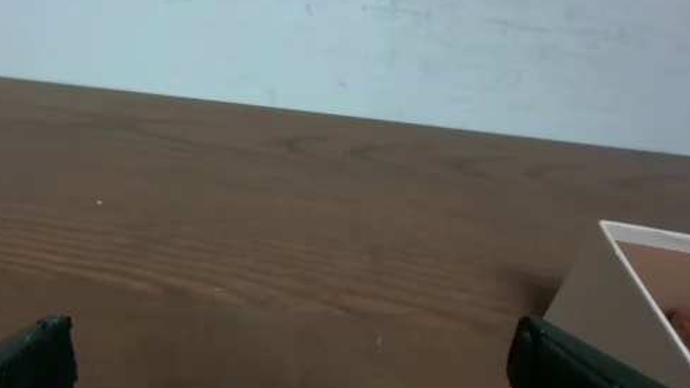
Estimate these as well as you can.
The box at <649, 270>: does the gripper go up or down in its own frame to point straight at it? down
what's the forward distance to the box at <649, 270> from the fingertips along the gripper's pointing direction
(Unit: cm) 14.6
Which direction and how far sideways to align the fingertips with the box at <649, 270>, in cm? 21.6 right
